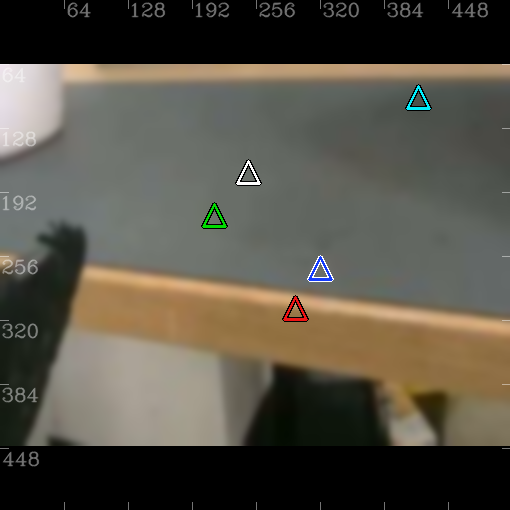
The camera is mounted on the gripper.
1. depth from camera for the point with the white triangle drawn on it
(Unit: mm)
354 millimetres
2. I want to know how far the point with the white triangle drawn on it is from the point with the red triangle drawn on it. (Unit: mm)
146 millimetres
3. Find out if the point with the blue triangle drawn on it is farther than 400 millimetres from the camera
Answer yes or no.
No
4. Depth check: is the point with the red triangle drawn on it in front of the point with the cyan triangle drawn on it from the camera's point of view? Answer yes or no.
Yes
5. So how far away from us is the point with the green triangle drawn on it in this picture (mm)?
302 millimetres
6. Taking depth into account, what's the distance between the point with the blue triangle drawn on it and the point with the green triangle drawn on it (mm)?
82 millimetres
